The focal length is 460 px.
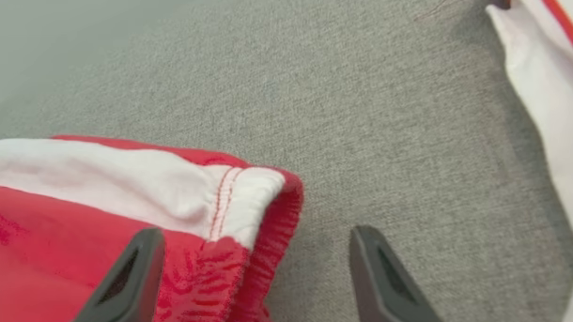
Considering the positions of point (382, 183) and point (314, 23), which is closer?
point (382, 183)

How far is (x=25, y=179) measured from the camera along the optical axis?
195 millimetres

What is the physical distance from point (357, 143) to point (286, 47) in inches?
3.14

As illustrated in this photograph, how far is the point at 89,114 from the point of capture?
273 millimetres

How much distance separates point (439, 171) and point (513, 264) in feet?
0.11

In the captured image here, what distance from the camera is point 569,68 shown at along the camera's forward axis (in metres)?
0.11

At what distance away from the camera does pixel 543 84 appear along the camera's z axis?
11.3 cm

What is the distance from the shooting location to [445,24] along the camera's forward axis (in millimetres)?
179

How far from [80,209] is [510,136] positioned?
0.488ft

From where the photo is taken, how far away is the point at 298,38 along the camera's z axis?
0.717ft

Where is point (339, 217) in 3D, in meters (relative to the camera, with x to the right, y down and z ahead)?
(0.016, 0.017, 0.145)

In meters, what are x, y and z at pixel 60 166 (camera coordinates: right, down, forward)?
(-0.090, 0.002, 0.178)

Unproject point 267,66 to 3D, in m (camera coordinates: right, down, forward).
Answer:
(-0.009, -0.044, 0.216)

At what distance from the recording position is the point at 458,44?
0.17m

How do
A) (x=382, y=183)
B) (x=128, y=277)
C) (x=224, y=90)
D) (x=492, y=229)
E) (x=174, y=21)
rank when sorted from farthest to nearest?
(x=174, y=21)
(x=224, y=90)
(x=382, y=183)
(x=492, y=229)
(x=128, y=277)

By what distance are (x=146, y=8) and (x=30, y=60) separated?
0.23 m

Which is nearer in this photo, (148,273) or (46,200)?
(148,273)

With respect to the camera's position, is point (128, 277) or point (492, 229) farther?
point (492, 229)

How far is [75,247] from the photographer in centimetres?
17.2

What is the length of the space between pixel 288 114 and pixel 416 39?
5.6 cm

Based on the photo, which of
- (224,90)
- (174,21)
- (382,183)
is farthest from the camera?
(174,21)

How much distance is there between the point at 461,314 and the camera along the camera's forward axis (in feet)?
0.38
